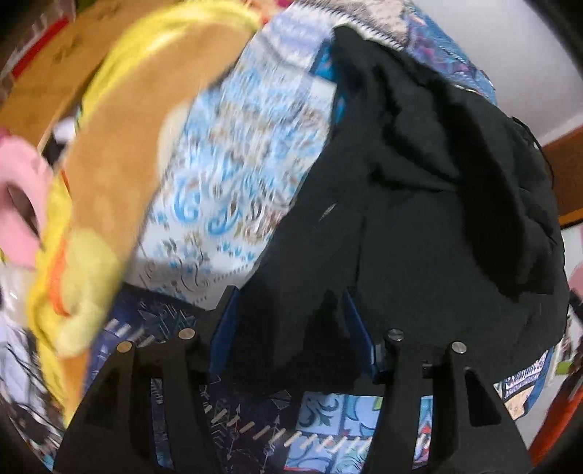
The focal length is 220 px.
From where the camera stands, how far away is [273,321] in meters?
0.133

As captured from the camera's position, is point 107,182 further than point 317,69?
No

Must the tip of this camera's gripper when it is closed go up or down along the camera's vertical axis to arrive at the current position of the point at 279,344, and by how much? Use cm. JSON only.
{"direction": "down", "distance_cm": 3.3}

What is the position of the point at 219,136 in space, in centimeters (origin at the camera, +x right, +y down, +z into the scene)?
(-4.9, -6.6, 13.4)

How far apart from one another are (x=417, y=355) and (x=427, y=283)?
0.109 meters

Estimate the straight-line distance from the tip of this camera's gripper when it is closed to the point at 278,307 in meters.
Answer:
0.015

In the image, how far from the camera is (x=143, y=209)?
112 mm

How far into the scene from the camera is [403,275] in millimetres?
153

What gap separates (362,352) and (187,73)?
0.192 m

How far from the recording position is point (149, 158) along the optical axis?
0.363 ft

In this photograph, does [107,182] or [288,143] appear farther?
[288,143]

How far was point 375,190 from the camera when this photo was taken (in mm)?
175

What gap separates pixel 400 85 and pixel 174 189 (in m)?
0.270

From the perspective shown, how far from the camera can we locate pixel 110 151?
0.099 metres

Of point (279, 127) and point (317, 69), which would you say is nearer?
point (279, 127)

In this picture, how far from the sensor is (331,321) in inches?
5.34

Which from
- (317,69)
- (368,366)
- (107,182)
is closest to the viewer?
(368,366)

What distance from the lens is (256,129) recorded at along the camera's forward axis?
0.509 ft

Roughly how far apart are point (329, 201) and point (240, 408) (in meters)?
0.160

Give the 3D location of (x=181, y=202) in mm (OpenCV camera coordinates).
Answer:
(-69, -20, 127)

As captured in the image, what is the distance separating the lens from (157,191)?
11.8 cm

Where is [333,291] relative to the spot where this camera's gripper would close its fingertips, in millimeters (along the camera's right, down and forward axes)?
(28, 3, 14)

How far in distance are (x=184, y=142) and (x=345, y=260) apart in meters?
0.134

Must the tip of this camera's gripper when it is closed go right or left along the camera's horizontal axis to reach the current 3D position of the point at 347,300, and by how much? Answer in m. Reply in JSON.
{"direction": "right", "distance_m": 0.028}

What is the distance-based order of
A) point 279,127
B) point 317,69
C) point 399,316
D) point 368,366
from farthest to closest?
point 317,69 > point 279,127 > point 399,316 > point 368,366

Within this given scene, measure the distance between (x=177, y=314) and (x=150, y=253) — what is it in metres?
0.043

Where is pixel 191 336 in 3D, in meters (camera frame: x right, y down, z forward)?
(-0.038, 0.038, 0.072)
